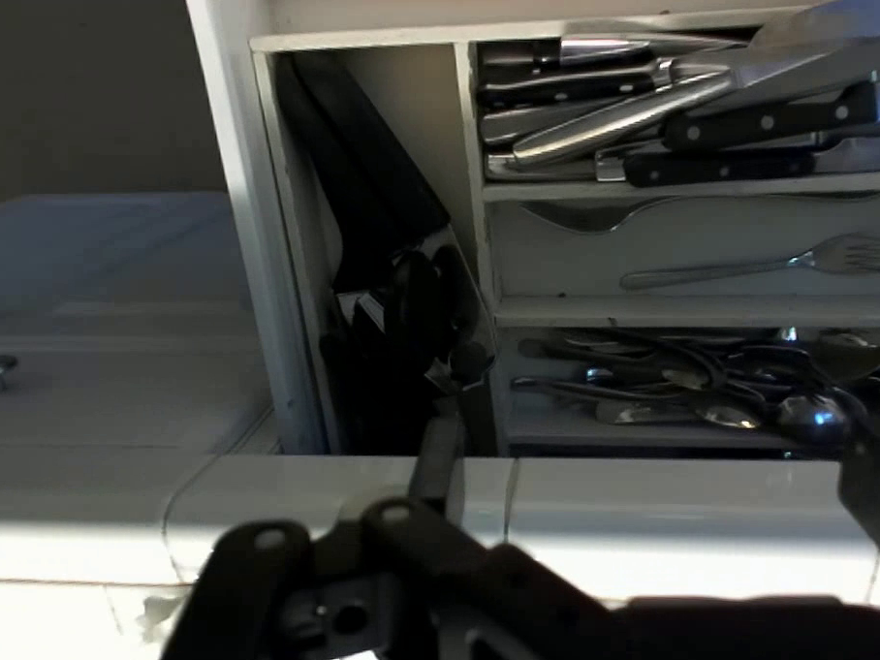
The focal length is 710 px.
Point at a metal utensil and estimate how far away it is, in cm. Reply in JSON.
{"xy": [588, 132], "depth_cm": 39.4}
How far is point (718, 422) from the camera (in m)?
0.44
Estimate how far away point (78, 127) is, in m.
1.27
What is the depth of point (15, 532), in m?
0.34
